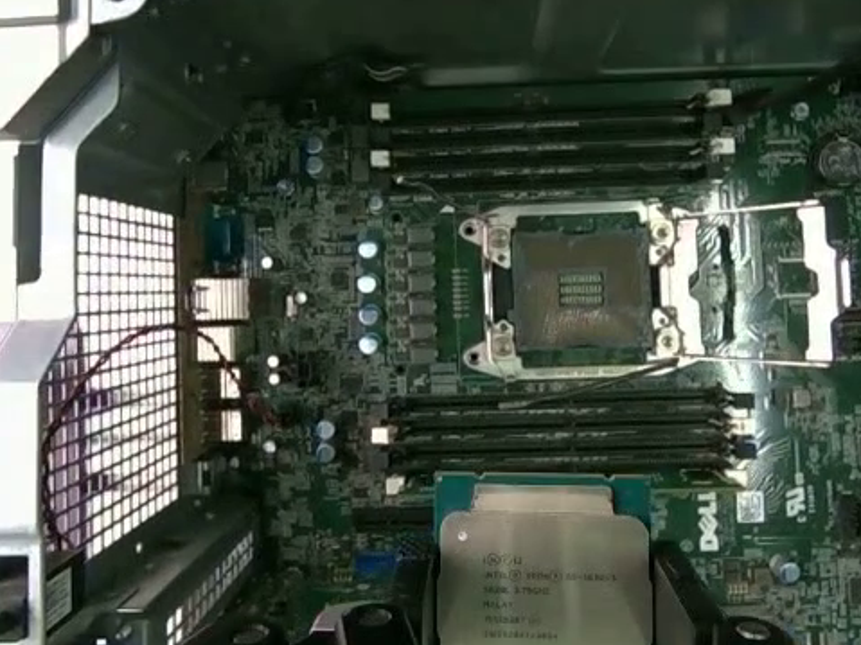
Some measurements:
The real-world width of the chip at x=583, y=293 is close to 0.06 metres.
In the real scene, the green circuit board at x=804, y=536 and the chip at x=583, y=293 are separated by 0.14 metres, point to point.
